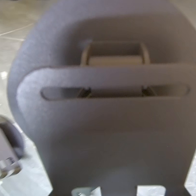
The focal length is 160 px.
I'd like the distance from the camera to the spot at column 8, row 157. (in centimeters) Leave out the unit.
30.4
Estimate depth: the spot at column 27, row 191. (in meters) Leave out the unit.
0.341
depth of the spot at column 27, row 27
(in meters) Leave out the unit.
0.239
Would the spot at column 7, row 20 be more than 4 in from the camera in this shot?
yes
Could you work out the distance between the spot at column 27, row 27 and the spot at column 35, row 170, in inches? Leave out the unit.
9.0
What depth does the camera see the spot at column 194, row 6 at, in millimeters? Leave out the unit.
157
